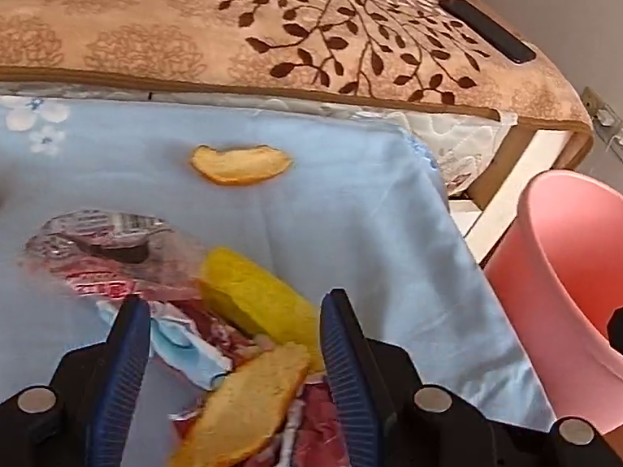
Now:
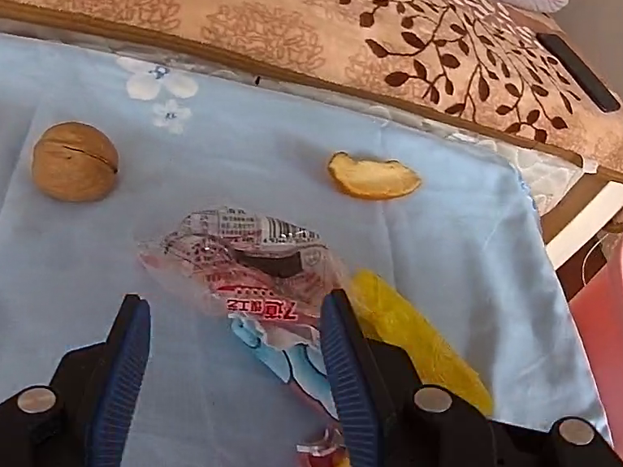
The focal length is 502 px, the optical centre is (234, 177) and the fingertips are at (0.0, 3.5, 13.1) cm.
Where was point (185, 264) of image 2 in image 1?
[45, 262]
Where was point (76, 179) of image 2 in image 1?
out of view
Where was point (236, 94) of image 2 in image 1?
[114, 111]
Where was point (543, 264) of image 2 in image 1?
[441, 220]
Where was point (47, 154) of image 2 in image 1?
out of view
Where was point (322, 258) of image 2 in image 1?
[167, 241]
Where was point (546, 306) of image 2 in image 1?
[445, 260]
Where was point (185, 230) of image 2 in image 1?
[44, 234]
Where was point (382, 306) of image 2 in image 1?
[237, 278]
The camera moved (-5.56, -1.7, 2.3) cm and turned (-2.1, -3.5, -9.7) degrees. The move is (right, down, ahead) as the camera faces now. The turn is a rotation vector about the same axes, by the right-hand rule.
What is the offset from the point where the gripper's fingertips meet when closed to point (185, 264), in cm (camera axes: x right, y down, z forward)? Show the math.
Same point in image 1: (45, 262)
Lens distortion: too large to triangulate
Estimated depth ≈ 17.9 cm
Right of the camera = (x - centre x) × depth / focal length = (185 - 234) × 17.9 / 502 = -1.7 cm
Down from the camera = (y - centre y) × depth / focal length = (264 - 177) × 17.9 / 502 = 3.1 cm
Offset = (right, down, depth) - fingertips = (-1.7, 3.1, 17.9) - (0.0, 3.5, 13.1) = (-1.7, -0.4, 4.8) cm
Would the fingertips close on that exact spot? no
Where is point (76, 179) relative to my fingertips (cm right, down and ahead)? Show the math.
Same point in image 1: out of view, so can't triangulate
Estimated depth ≈ 20.7 cm
Right of the camera ≈ -6.7 cm
Down from the camera ≈ 0.0 cm
Offset = (right, down, depth) - fingertips = (-6.7, 0.0, 20.7) - (0.0, 3.5, 13.1) = (-6.7, -3.5, 7.6) cm
Would the fingertips close on that exact spot? no
